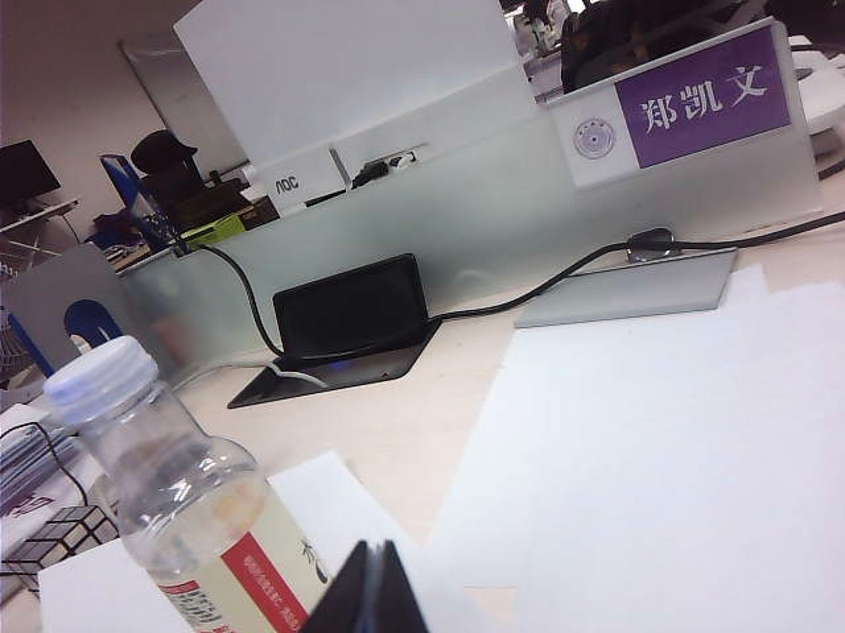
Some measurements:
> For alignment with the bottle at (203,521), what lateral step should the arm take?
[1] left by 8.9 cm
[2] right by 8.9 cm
1
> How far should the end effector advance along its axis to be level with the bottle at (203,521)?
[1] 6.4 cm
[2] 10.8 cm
2
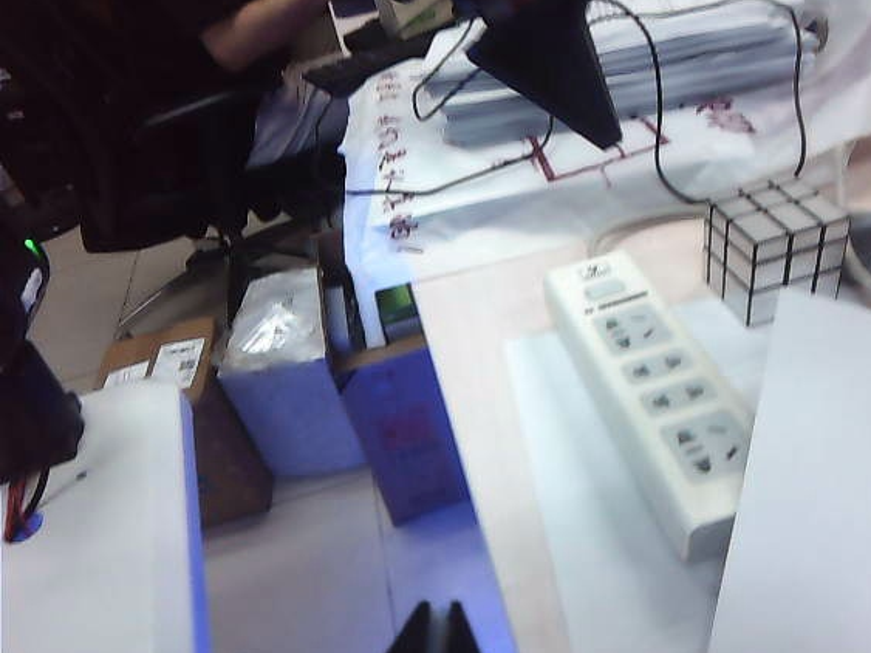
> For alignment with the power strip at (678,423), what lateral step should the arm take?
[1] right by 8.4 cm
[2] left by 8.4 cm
1
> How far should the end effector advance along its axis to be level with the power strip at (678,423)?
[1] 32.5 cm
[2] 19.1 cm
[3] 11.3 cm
2
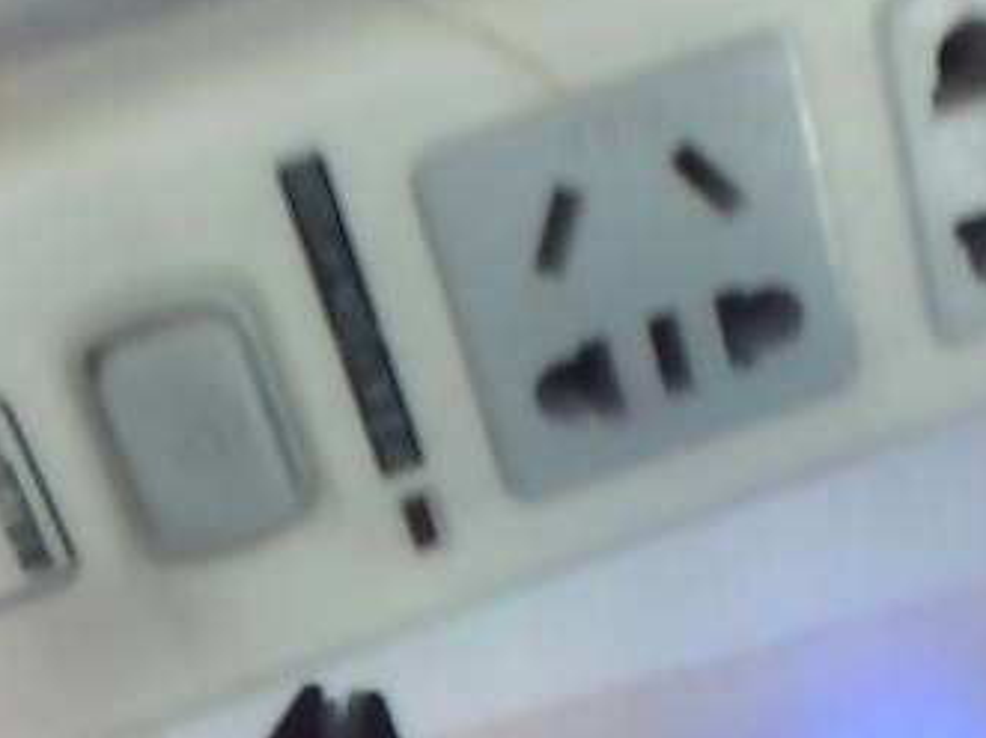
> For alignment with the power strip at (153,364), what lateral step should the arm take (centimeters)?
Left by 1.7 cm
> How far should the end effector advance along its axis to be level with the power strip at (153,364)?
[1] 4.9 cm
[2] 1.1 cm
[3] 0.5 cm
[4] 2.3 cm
4
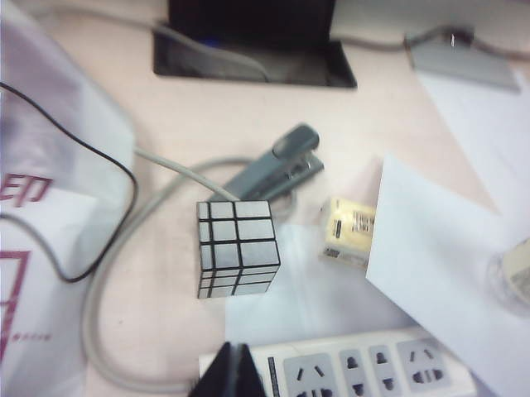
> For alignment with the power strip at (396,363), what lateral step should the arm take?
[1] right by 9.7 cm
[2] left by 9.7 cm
1
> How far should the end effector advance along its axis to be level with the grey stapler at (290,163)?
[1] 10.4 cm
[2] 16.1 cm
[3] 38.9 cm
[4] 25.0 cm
4
